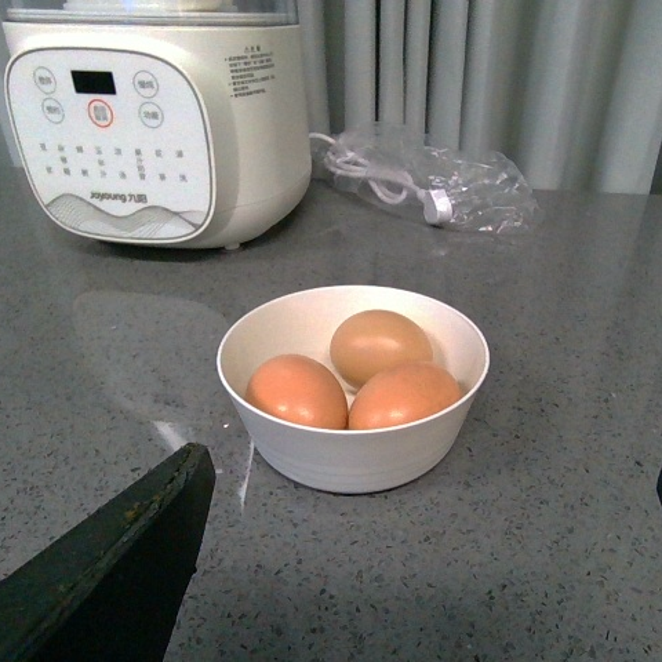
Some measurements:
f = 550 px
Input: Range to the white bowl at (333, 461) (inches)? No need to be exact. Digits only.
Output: 8
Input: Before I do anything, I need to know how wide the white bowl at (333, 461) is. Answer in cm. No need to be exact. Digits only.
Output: 11
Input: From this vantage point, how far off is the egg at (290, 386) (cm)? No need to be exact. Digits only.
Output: 23
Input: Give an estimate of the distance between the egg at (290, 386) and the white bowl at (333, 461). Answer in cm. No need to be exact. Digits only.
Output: 4
